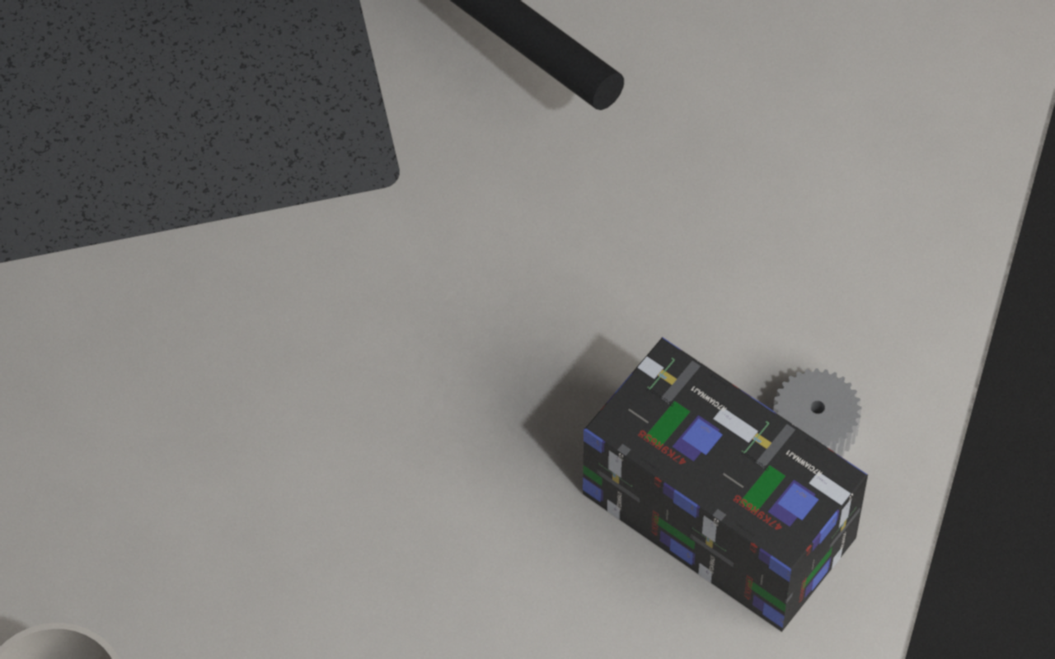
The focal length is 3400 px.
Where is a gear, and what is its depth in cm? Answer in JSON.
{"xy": [821, 408], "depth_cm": 168.3}
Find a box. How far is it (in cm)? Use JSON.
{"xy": [722, 483], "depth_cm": 159.8}
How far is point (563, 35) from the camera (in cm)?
172.3
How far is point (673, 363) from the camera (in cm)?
162.8
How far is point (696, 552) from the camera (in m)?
1.637
